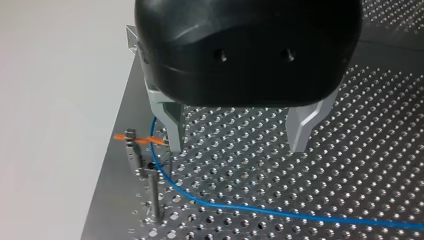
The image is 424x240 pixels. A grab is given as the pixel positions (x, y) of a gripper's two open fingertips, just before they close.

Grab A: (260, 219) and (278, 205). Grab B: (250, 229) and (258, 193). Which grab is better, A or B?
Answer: B

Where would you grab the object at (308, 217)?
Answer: [[269, 224], [270, 200]]

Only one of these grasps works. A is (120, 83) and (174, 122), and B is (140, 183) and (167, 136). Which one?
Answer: B

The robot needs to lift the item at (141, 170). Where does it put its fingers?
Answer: [[97, 140], [202, 160]]

